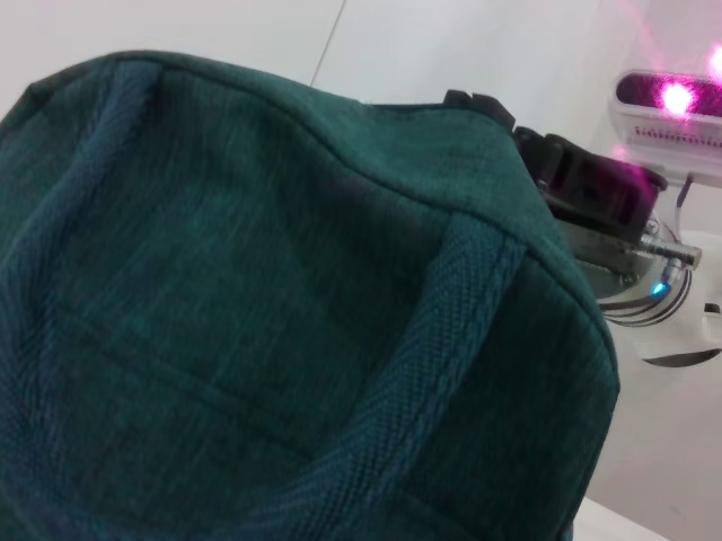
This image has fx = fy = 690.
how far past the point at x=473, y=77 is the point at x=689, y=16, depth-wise 610 mm
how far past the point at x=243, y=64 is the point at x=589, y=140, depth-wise 999 mm
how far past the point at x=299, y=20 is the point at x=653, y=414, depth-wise 897 mm
